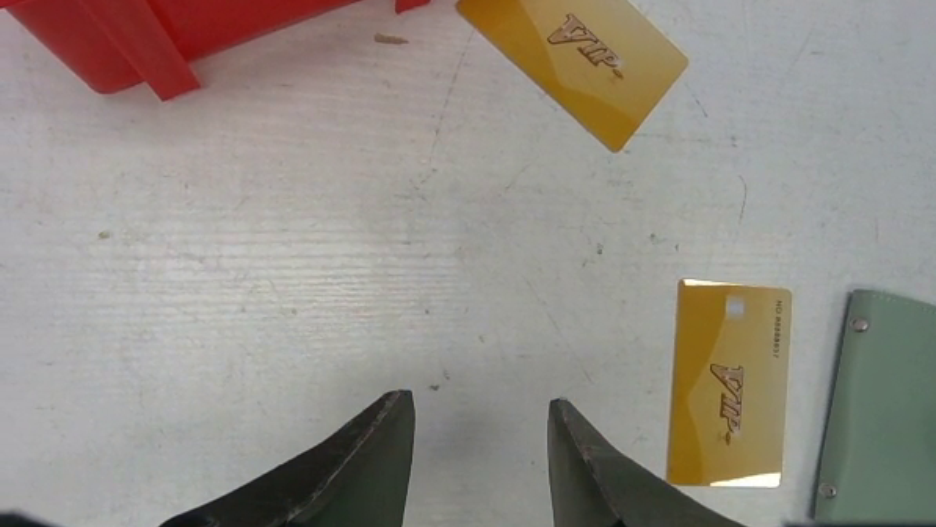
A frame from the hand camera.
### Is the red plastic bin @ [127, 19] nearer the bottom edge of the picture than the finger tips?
no

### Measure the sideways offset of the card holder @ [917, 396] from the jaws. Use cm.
right: 18.5 cm

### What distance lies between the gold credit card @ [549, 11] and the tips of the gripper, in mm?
177 mm

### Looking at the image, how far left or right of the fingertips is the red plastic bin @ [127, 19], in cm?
left: 9.5 cm

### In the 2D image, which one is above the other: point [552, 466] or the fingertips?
the fingertips

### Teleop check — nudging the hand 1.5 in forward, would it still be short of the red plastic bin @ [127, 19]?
yes

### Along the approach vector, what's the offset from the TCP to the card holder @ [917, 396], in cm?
6.9 cm

